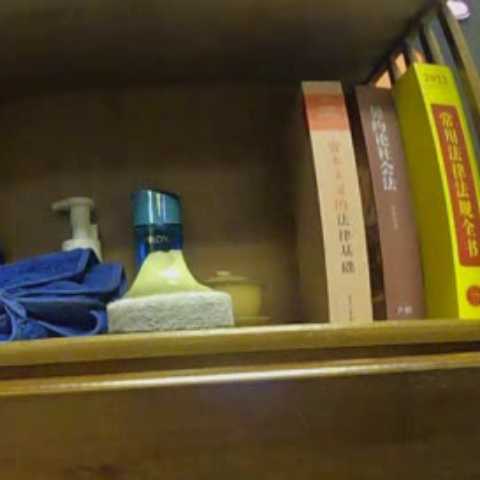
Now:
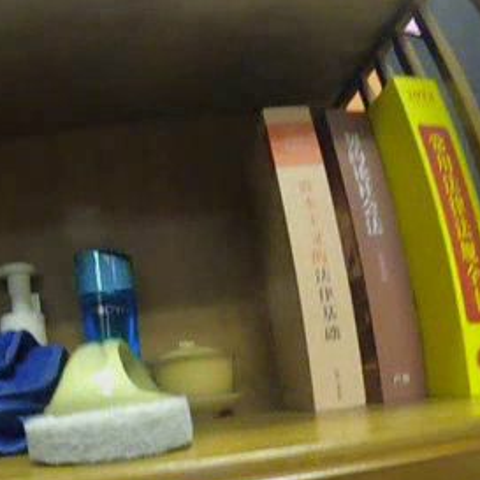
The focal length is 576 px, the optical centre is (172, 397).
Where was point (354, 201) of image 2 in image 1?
[373, 162]
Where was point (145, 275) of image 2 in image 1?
[190, 213]
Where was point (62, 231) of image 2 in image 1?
[118, 173]
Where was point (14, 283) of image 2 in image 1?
[76, 214]
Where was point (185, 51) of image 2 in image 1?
[238, 28]
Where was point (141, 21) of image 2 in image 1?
[203, 1]
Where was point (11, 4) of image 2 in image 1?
out of view
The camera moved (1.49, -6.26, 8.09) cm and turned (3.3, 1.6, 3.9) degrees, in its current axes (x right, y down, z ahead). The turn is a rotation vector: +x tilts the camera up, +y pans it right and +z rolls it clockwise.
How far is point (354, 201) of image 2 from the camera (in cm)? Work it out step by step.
In image 1: (373, 162)
Lens distortion: too large to triangulate
Depth ≈ 43.8 cm
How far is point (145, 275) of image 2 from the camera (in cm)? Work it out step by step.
In image 1: (190, 213)
Lens distortion: too large to triangulate
Depth ≈ 63.2 cm
